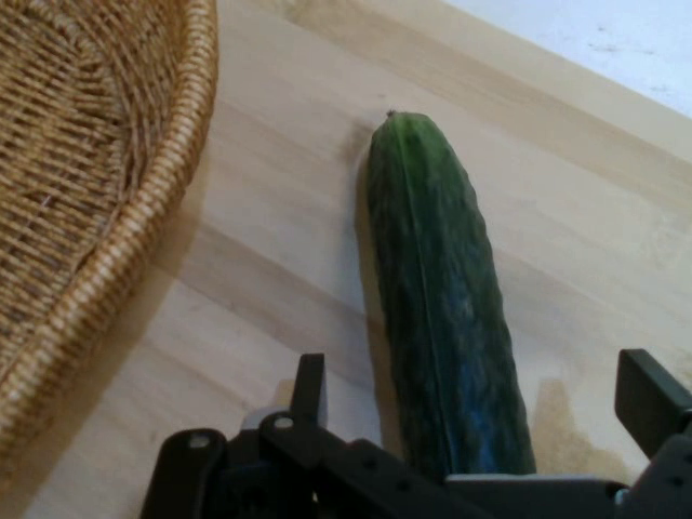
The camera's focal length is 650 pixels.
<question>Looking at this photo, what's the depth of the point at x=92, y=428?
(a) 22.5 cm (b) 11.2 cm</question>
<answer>a</answer>
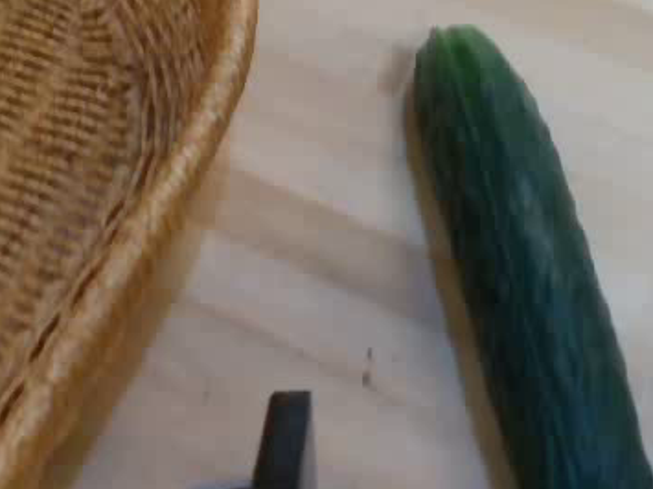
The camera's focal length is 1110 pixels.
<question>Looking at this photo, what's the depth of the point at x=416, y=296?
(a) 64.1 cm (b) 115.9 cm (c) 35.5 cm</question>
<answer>c</answer>
